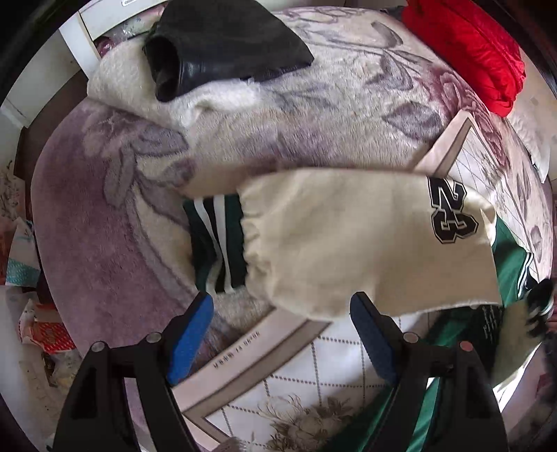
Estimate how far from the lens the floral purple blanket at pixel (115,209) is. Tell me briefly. About 185 mm from the camera.
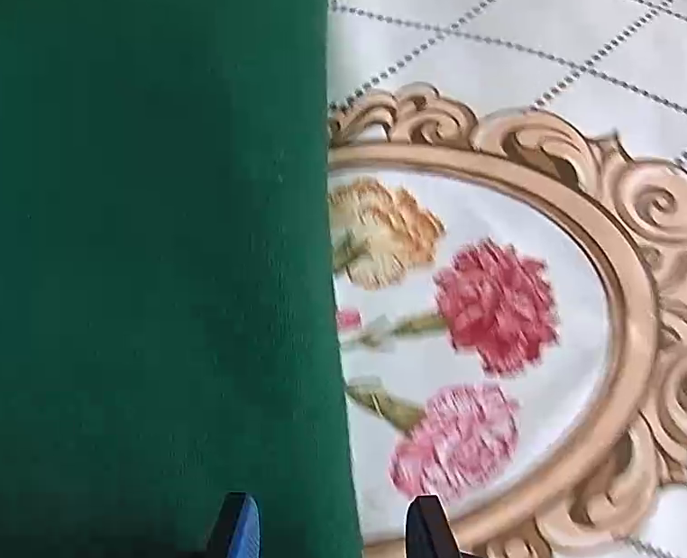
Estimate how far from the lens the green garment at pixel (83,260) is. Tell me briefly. About 123 mm from the camera.
